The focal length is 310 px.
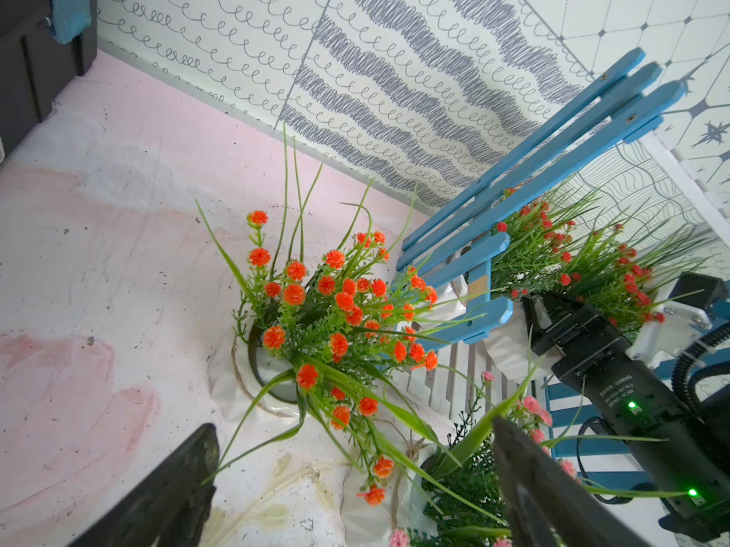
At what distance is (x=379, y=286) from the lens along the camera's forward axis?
0.545 feet

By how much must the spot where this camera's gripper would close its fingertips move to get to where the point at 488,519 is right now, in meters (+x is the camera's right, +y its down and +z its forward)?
(0.075, 0.088, 0.090)

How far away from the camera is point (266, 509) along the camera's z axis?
230 mm

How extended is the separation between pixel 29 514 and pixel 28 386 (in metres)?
0.07

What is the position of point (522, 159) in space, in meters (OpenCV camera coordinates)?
(0.167, -0.114, 0.328)

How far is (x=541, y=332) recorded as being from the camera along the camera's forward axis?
0.31 m

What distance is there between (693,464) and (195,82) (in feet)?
1.93

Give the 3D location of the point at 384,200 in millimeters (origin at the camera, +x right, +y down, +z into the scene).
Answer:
(30, -108, 482)

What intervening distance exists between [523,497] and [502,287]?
0.26 m

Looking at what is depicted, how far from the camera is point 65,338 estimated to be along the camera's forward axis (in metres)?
0.20

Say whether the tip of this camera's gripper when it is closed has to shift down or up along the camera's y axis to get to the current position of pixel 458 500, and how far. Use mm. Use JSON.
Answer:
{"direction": "down", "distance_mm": 95}

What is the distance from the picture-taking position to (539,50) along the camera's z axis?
0.36 m

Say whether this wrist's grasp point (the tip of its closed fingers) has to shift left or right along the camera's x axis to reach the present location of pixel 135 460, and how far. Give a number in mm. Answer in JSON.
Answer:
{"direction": "left", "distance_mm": 149}

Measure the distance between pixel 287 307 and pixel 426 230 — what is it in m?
0.30

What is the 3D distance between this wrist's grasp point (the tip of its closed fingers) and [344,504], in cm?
21.1

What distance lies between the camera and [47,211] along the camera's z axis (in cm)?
22.8

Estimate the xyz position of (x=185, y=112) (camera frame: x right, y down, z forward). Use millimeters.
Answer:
(-203, -171, 338)

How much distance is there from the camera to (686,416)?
0.790 ft

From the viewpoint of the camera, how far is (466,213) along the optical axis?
353 millimetres

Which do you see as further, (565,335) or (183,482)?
(565,335)

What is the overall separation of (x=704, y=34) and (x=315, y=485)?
608mm

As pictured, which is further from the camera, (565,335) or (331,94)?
(331,94)

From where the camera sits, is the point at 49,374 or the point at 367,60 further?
the point at 367,60

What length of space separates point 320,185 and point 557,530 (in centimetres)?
39.4

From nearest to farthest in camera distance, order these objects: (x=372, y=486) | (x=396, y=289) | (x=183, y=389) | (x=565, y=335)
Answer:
1. (x=372, y=486)
2. (x=396, y=289)
3. (x=183, y=389)
4. (x=565, y=335)

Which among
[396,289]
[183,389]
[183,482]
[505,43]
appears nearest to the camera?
[183,482]

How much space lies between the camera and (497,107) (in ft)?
1.37
